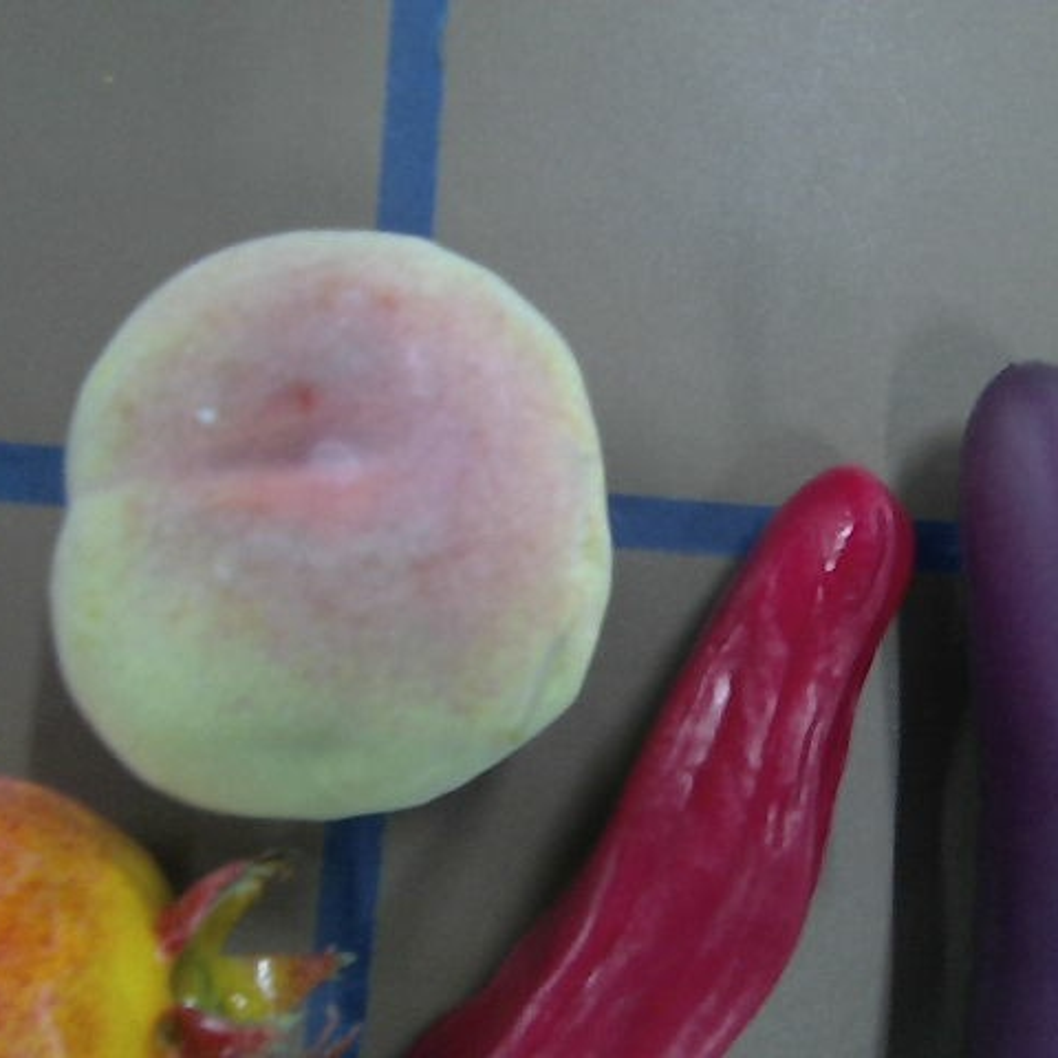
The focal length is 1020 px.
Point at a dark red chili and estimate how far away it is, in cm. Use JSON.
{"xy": [655, 959], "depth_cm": 15.5}
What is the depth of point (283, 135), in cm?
17.9
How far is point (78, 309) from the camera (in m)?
0.172
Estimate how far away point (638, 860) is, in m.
0.158
